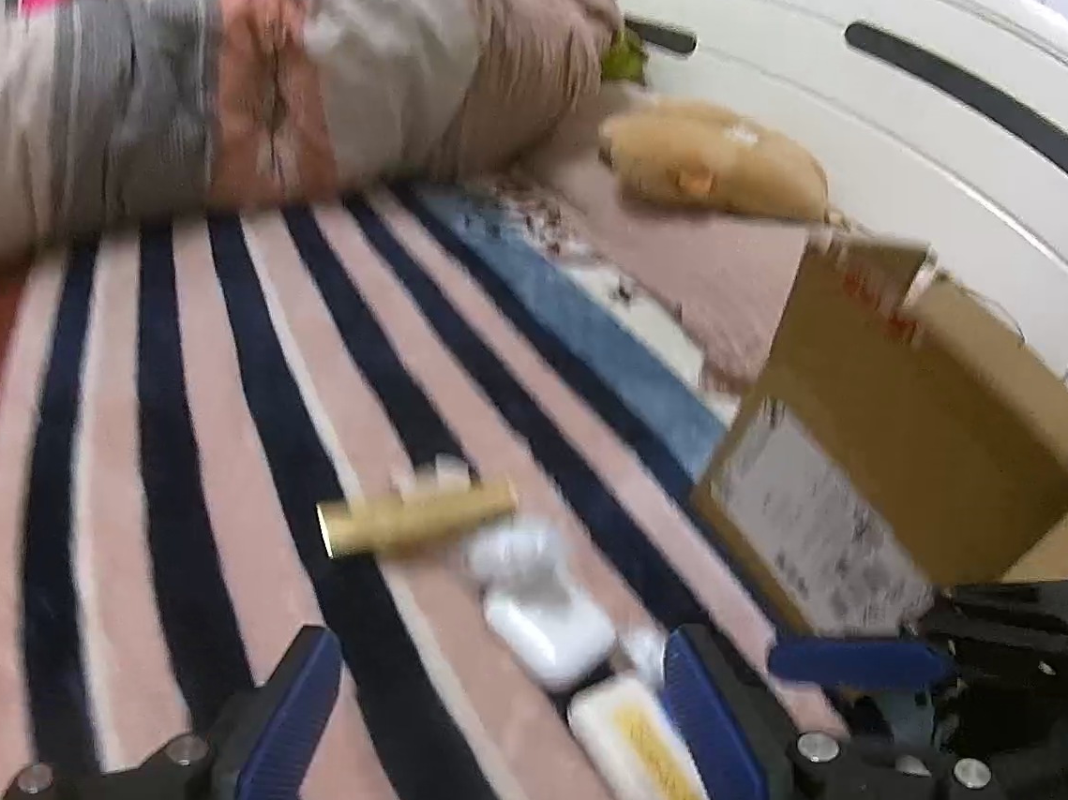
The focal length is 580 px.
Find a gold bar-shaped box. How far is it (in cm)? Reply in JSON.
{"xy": [393, 522], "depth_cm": 24.3}
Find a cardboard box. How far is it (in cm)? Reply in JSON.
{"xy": [898, 451], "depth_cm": 19.3}
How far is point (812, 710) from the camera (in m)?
0.24
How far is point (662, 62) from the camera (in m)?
0.85
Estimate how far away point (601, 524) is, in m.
0.30
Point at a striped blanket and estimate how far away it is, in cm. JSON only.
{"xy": [38, 522], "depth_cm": 21.2}
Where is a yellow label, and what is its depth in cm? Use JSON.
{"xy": [633, 721], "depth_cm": 20.7}
